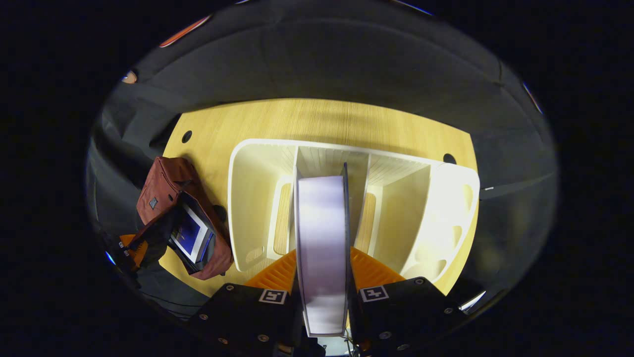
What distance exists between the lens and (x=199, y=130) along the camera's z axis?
0.40 metres

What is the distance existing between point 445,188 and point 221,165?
0.48 m

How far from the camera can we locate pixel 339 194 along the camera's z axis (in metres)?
0.12

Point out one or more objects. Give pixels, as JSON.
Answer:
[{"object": "schoolbag", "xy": [171, 183]}]

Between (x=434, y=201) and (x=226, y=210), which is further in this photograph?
(x=226, y=210)

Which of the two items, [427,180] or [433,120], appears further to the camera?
[433,120]

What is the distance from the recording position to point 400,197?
0.778 feet

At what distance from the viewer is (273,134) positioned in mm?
379

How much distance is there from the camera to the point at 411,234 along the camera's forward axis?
17.8 centimetres

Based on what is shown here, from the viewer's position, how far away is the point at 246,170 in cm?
21.6

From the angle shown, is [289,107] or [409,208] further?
[289,107]

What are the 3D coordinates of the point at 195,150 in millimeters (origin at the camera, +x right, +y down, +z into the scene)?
(-394, -119, 394)

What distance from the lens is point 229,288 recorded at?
2.44 inches

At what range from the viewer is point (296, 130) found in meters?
0.38

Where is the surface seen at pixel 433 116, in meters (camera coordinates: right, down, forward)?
(0.321, -0.208, 0.320)

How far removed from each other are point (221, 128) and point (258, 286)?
0.49m

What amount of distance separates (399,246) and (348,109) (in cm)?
37.8

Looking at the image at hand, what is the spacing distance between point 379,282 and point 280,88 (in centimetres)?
39.9
